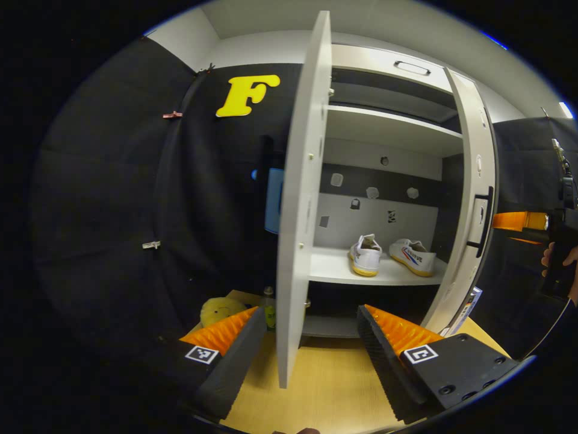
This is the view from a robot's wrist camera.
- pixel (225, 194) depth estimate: 810 millimeters
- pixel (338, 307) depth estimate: 594 millimeters
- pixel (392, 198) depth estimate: 639 millimeters
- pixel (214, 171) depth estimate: 795 millimeters
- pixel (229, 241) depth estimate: 841 millimeters
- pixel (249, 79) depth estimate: 721 millimeters
